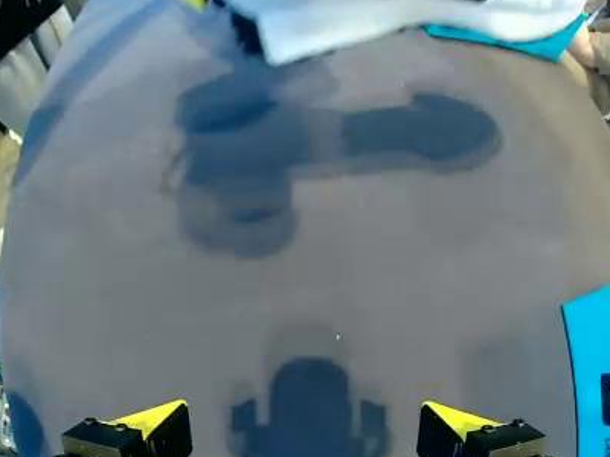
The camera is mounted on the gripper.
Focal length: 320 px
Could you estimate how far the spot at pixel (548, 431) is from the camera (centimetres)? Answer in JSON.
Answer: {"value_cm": 21}
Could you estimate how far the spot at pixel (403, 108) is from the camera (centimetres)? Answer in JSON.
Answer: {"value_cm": 34}
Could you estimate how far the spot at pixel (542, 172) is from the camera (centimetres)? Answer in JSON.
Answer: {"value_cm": 31}
